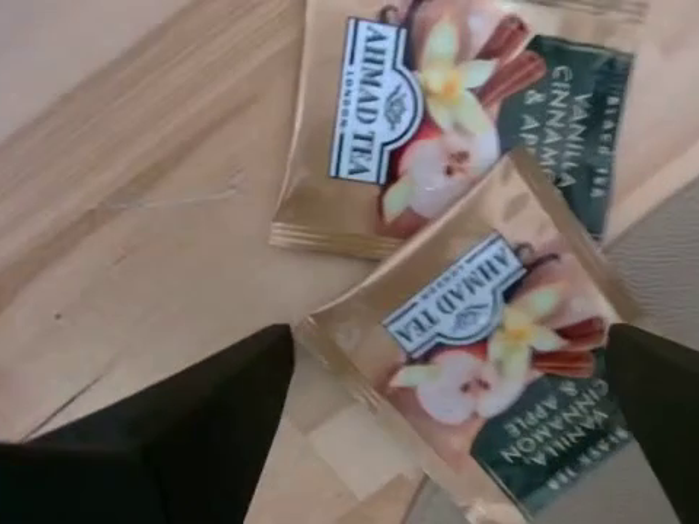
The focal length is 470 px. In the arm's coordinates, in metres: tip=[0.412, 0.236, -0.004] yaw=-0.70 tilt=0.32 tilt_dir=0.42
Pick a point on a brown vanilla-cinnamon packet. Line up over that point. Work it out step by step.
Brown vanilla-cinnamon packet: at (446, 80)
Spot straight below the gripper: (453, 348)
Error right in the image ≈ -0.003 m
Error up in the image ≈ 0.059 m
Image right, in the arm's axes = (cos(yaw), sin(yaw)) = (cos(-0.70), sin(-0.70)) = (0.765, -0.644)
Image up, in the arm's axes = (-sin(yaw), cos(yaw)) = (0.644, 0.765)
Move = error right · image right + error up · image up = -0.003 · (0.765, -0.644) + 0.059 · (0.644, 0.765) = (0.036, 0.047) m
Goal = tip + move = (0.412, 0.236) + (0.036, 0.047) = (0.448, 0.283) m
Length of the move = √(0.036² + 0.047²) = 0.059 m
Lined up before moving (within 0.02 m)? 0.059 ≥ 0.02, so no
